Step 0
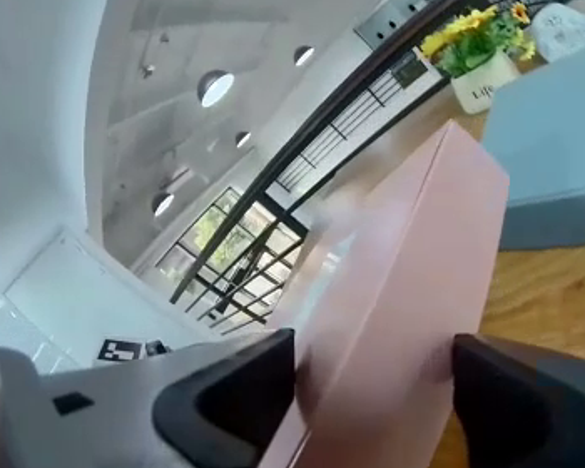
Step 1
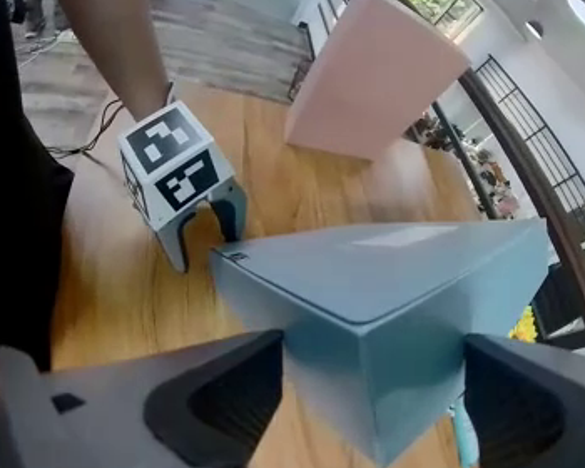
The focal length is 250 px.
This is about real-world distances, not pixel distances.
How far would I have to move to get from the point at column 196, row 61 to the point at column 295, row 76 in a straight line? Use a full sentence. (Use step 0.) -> A string stretched from the point at column 196, row 61 to the point at column 295, row 76 would measure 9.8 feet.
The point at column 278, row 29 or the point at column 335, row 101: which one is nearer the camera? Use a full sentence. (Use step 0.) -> In the depth comparison of the point at column 278, row 29 and the point at column 335, row 101, the closer one is the point at column 335, row 101.
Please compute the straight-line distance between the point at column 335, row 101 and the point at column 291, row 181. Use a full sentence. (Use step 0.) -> The real-world distance between the point at column 335, row 101 and the point at column 291, row 181 is approximately 24.7 feet.
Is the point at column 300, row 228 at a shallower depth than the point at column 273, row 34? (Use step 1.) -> Yes.
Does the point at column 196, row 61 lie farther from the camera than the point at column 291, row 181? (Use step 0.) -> No.
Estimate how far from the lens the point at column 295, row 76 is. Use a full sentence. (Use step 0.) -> The point at column 295, row 76 lies at roughly 20.2 feet from the camera.
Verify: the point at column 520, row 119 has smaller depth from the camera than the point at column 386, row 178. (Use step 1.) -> No.
